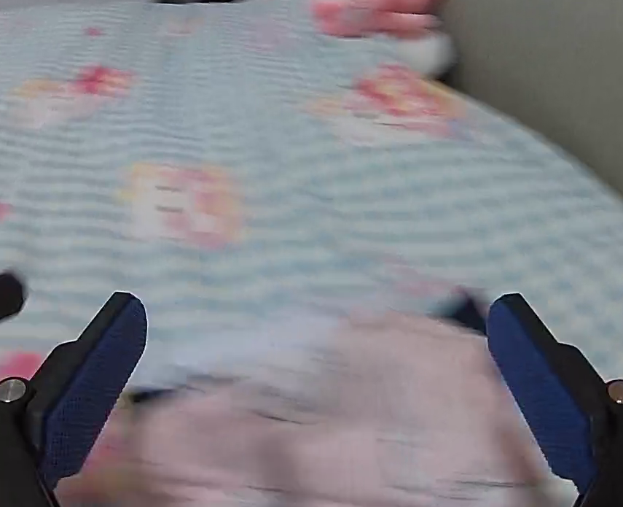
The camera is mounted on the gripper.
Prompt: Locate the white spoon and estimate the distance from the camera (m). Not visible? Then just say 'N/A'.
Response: N/A

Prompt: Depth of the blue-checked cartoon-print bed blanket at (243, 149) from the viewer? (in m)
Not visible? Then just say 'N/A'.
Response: approx. 0.483 m

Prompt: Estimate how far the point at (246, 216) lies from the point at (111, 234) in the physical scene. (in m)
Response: approx. 0.135 m

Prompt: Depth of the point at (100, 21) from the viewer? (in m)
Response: approx. 0.831 m

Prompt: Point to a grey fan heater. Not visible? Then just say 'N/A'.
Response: N/A

